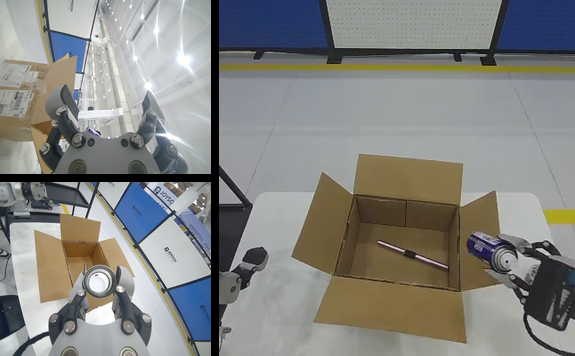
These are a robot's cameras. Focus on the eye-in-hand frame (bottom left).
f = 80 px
- excess range of the surface at column 119, row 229 relative to the can at column 99, row 284: 2.23 meters.
- the surface at column 148, row 192 depth from viewpoint: 1.70 meters.
- the surface at column 153, row 344 distance from lens: 1.24 meters.
- distance camera to the surface at column 68, row 309: 0.07 meters.
- the surface at column 108, row 207-the surface at column 186, row 257 closer to camera: The surface at column 186, row 257.
- depth of the surface at column 169, row 253: 1.82 meters.
